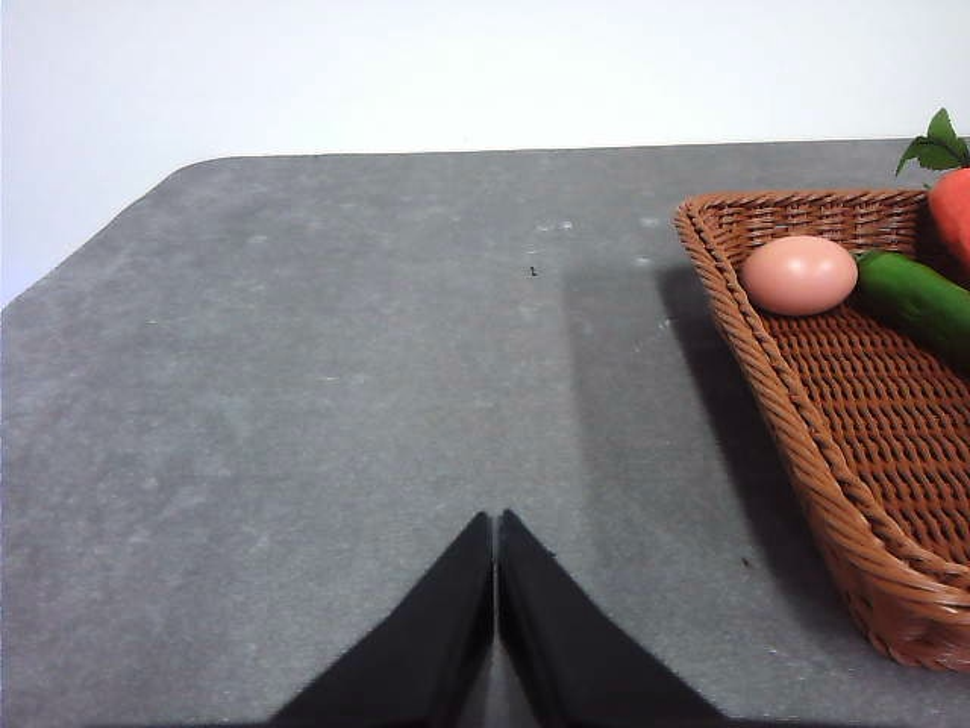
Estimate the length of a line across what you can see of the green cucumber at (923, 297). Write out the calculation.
Real size ≈ 3.4 cm
Opposite edges: (902, 332), (939, 273)
Size in pixels = √((939 − 902)² + (332 − 273)²) = 70 px
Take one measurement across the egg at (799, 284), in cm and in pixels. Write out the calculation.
Real size ≈ 4.3 cm
Opposite edges: (799, 235), (799, 314)
Size in pixels = 314 − 235 = 79 px
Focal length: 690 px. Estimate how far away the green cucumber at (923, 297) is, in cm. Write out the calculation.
Depth = focal length × real size / size in pixels = 690 × 3.4 / 70 = 33.5 cm
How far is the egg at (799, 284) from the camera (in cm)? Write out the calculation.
Depth = focal length × real size / size in pixels = 690 × 4.3 / 79 = 37.6 cm
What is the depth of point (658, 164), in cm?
65.3
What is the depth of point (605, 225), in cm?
53.3
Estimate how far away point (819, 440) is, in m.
0.230
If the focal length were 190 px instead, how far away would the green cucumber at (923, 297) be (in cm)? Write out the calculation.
Depth = focal length × real size / size in pixels = 190 × 3.4 / 70 = 9.2 cm
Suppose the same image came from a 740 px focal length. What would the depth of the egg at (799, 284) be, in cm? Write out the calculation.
Depth = focal length × real size / size in pixels = 740 × 4.3 / 79 = 40.3 cm
